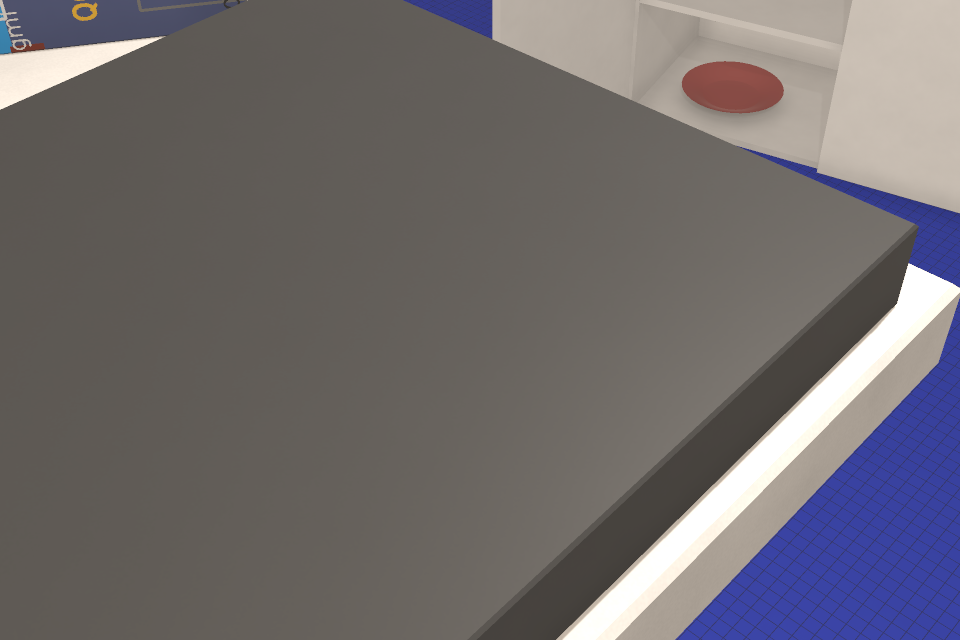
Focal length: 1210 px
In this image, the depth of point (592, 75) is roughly 1935 millimetres.
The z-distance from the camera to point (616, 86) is 2009 millimetres.
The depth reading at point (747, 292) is 271 millimetres.
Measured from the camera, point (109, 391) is 250 millimetres away.
